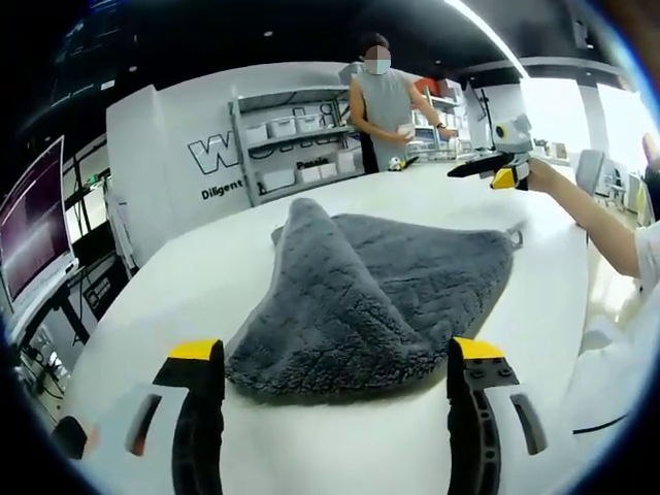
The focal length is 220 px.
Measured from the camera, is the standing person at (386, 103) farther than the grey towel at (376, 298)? Yes
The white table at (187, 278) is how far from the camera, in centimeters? Around 35.1 centimeters
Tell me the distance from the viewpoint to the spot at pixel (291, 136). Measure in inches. Around 83.5 inches
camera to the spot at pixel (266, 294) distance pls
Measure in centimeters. Around 22.7 centimeters
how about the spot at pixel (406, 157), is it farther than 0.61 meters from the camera Yes
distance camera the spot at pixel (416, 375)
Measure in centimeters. Around 10.2 centimeters
